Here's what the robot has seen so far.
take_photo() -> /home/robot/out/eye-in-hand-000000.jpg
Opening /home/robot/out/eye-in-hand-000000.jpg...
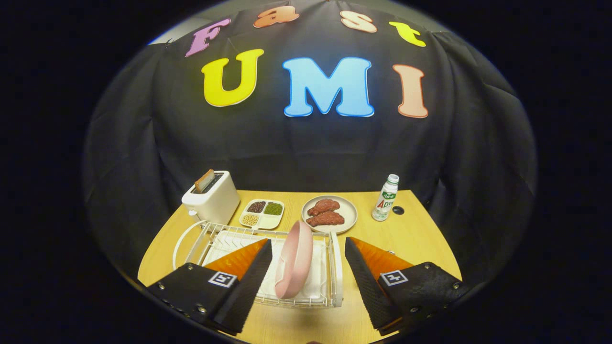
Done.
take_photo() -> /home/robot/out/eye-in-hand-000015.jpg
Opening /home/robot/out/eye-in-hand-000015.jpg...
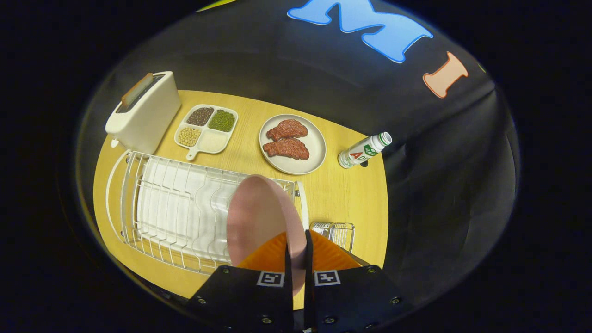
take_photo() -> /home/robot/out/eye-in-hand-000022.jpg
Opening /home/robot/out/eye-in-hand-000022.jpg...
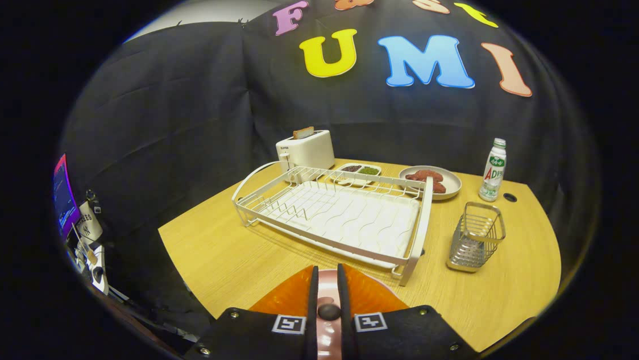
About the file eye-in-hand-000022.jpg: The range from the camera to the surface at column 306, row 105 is 846 mm.
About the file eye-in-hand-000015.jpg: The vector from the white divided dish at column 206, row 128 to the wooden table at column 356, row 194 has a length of 507 mm.
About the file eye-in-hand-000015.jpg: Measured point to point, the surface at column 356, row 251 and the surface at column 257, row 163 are 430 mm apart.
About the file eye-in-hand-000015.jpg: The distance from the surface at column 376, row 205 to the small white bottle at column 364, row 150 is 263 mm.
